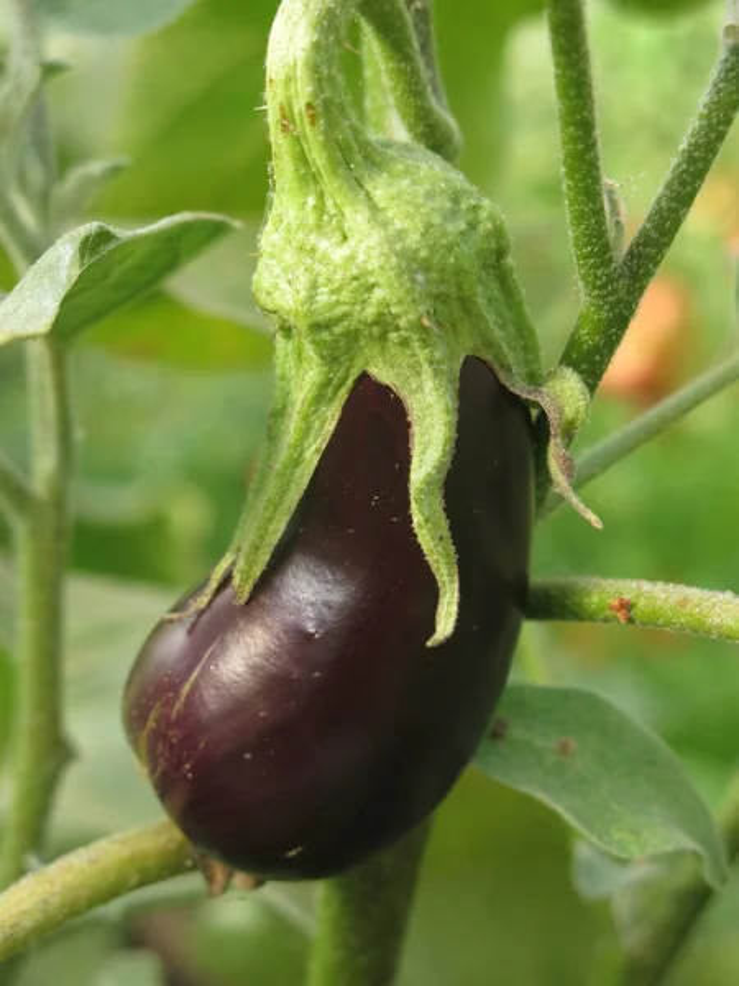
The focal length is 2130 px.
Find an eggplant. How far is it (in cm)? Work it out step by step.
Pixel: (342, 649)
Edge pixels: (214, 856), (509, 393)
Span in the image = sqrt((509 - 214)^2 + (856 - 393)^2) = 549 px
Actual span ≈ 9.6 cm
Distance from the camera = focal length * actual span / span in the image = 2130 * 9.6 / 549 = 37.2 cm
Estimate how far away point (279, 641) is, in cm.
37.2
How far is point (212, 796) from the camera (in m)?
0.380
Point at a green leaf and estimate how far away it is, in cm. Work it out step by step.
Pixel: (600, 774)
Edge pixels: (498, 712), (725, 863)
Span in the image = sqrt((725 - 498)^2 + (863 - 712)^2) = 273 px
Actual span ≈ 5.4 cm
Distance from the camera = focal length * actual span / span in the image = 2130 * 5.4 / 273 = 42.1 cm
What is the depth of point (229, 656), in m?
0.378
